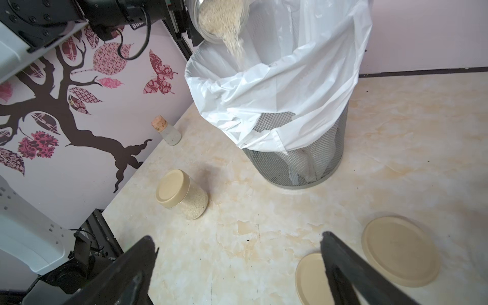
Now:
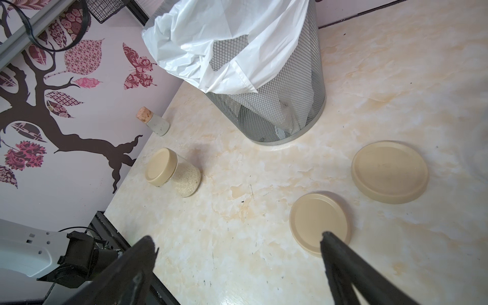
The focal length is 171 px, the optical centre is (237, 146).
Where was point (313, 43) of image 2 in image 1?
[343, 112]
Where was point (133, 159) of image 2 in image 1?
[138, 162]
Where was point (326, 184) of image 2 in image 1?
hidden
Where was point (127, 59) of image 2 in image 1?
[151, 65]
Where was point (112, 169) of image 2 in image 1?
[117, 169]
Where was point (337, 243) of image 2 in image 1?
on the gripper
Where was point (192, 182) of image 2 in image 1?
[199, 207]
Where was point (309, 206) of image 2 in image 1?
[316, 266]
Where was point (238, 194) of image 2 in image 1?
[244, 231]
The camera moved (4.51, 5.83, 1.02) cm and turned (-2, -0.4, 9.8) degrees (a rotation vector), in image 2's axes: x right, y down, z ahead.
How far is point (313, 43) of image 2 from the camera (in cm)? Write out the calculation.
Same point in image 1: (343, 112)
Lens distortion: small, but non-square pixels can throw off triangulation
Depth by eye ≈ 26.0 cm
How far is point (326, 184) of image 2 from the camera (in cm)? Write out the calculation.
Same point in image 1: hidden, so can't triangulate
Depth by eye ≈ 29.2 cm
